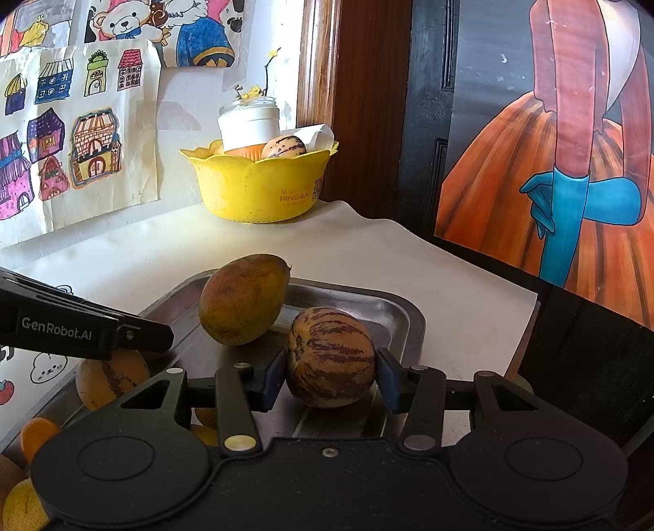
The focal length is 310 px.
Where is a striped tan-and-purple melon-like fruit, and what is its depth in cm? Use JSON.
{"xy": [330, 362], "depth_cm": 11.8}
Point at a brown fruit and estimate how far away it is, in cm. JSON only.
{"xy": [241, 301], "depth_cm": 17.3}
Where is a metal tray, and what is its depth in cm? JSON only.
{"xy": [396, 325], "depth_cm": 20.3}
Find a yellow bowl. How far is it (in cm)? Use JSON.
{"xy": [269, 190], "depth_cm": 33.8}
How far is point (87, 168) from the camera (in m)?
0.292
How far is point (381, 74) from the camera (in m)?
0.453
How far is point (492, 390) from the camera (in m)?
0.074
